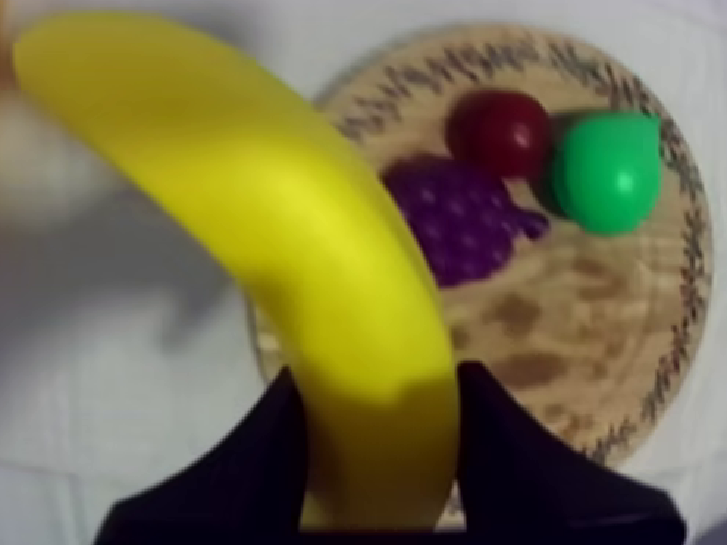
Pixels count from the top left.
What distance is the surface at (677, 347) from the camera at in mm? No need to be exact. Don't use digits.
=> Three hundred eighty-seven millimetres.
How far apart are the surface at (561, 53) and the surface at (436, 166) in real space, point to point in mm? No need to be exact. Don't use digits.
=> One hundred twenty-one millimetres.
From where the camera stands, is the surface at (498, 256) or the banana seen at (276, 231) closer?
=> The banana seen at (276, 231).
